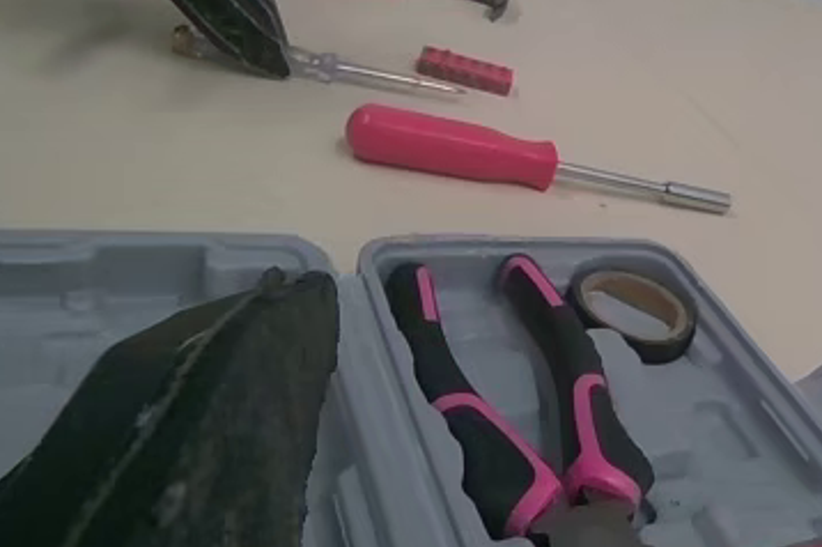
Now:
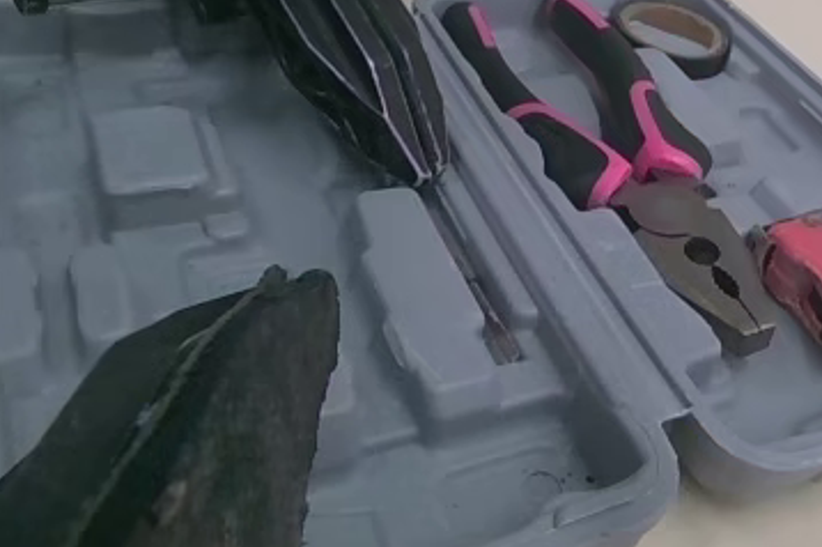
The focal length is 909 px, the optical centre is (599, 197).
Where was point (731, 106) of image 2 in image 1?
[686, 401]
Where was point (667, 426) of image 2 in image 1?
out of view
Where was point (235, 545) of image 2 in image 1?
on the gripper
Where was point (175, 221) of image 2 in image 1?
hidden
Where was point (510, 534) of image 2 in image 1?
out of view
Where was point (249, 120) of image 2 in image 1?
hidden
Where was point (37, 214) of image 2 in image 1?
out of view
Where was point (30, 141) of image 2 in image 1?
out of view
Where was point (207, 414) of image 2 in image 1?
on the gripper
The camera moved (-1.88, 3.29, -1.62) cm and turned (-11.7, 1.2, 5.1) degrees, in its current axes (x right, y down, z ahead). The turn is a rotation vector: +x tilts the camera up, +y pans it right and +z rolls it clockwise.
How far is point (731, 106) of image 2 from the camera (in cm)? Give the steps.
In image 1: (686, 401)
Lens distortion: small
With the camera's turn undone = (686, 401) rotated by (11.7, -1.2, -5.1) degrees = (674, 205)
Disparity in y = 205 − 106 = 99 px
Pixels from centre = 205 − 197 = 8 px
Depth = (focal length × move down − pixels from centre × move ahead) ÷ disparity = (909 × 3.29 − 8 × (-1.62)) ÷ 99 = (2990.61 − (-12.96)) ÷ 99 = 3003.57 ÷ 99 = 30.3 cm
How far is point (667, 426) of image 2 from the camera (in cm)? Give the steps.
In image 1: out of view, so can't triangulate
Depth by eye ≈ 18.8 cm
